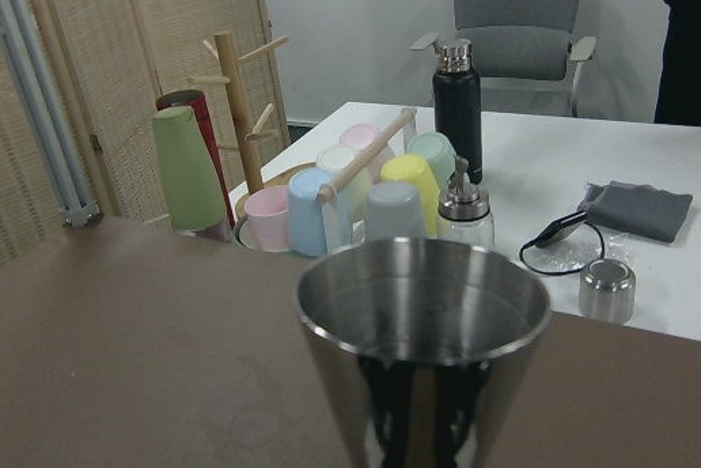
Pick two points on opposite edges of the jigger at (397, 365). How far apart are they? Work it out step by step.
Real size ≈ 7.6 cm
Edge pixels: (317, 365), (526, 365)
Size in the image = 526 - 317 = 209 px
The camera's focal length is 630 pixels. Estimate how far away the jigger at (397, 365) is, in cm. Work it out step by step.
Depth = focal length * real size / size in the image = 630 * 7.6 / 209 = 22.9 cm
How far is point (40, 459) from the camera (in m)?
0.47
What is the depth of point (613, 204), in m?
0.86
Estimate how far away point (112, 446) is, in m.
0.48
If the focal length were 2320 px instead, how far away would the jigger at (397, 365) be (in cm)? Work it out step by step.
Depth = focal length * real size / size in the image = 2320 * 7.6 / 209 = 84.4 cm
